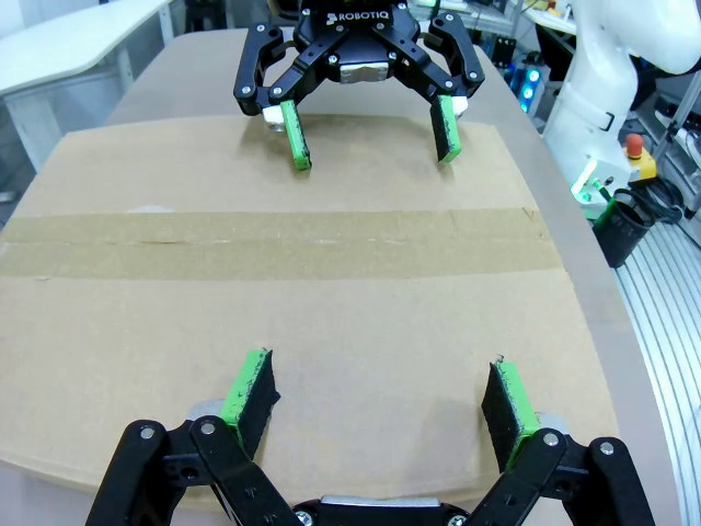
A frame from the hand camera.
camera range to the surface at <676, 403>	38.4 cm
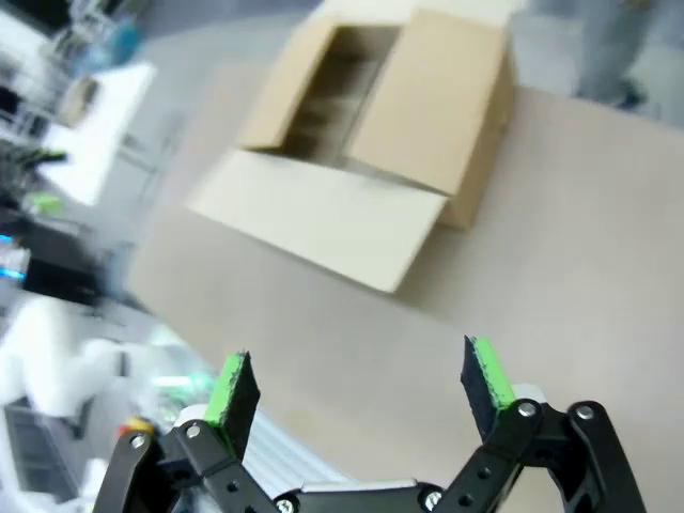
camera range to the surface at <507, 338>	41.8 cm
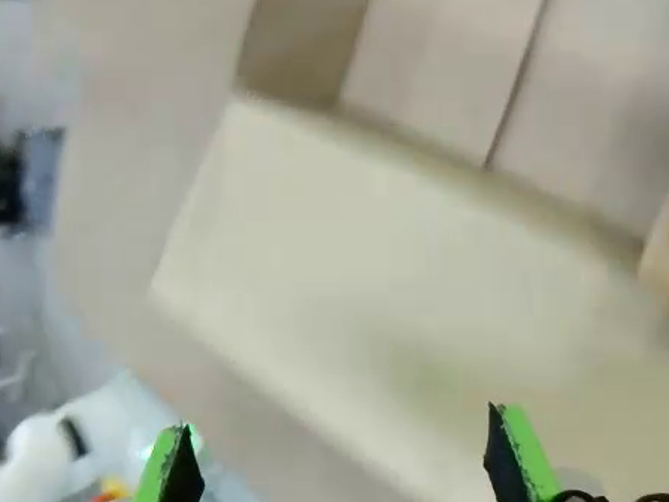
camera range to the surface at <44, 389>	234.3 cm
